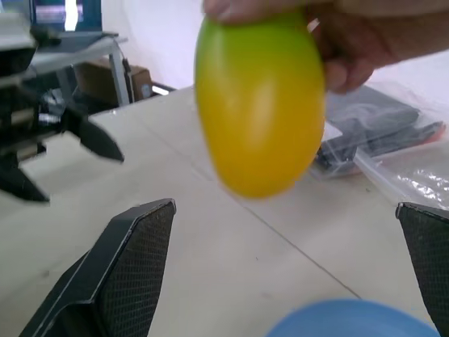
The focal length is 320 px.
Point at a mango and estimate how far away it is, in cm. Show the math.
Location: (259, 101)
Edge pixels: (255, 23), (266, 196)
Size in pixels = √((266 - 255)² + (196 - 23)²) = 173 px
Real size ≈ 6.8 cm
Depth = focal length × real size / size in pixels = 320 × 6.8 / 173 = 12.6 cm
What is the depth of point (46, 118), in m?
0.27
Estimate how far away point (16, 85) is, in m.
0.23
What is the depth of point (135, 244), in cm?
7.2
